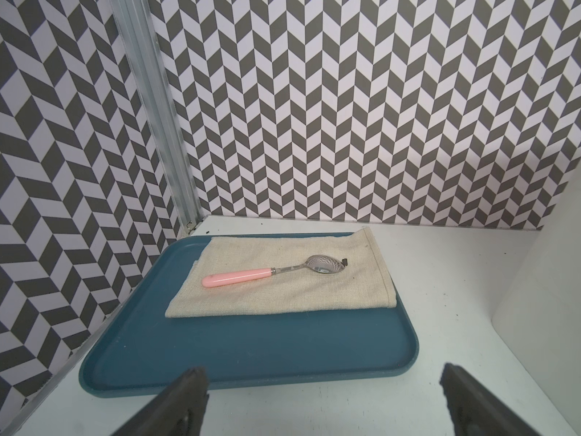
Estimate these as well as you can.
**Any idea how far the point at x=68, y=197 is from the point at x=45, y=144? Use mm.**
About 55 mm.

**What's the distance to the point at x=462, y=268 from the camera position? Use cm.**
Somewhere near 33.7 cm.

